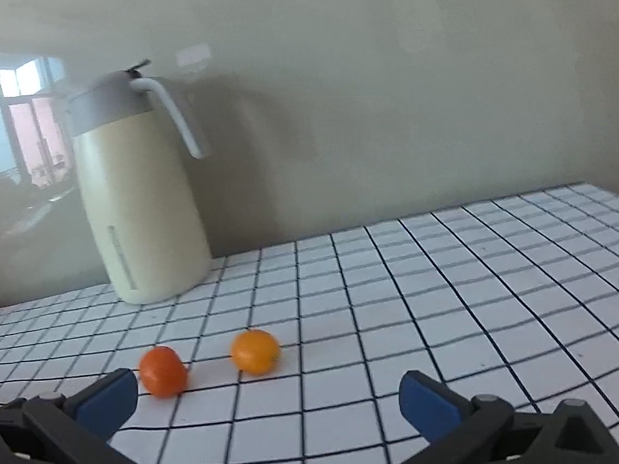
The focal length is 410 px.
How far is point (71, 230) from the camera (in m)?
0.593
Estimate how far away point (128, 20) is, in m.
0.466
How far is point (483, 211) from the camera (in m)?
0.482
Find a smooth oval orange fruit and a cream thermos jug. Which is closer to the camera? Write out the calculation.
Smooth oval orange fruit: pixel (163, 370), depth ≈ 28.8 cm
Cream thermos jug: pixel (138, 201), depth ≈ 42.9 cm
Comparison: 28.8 < 42.9
Answer: smooth oval orange fruit
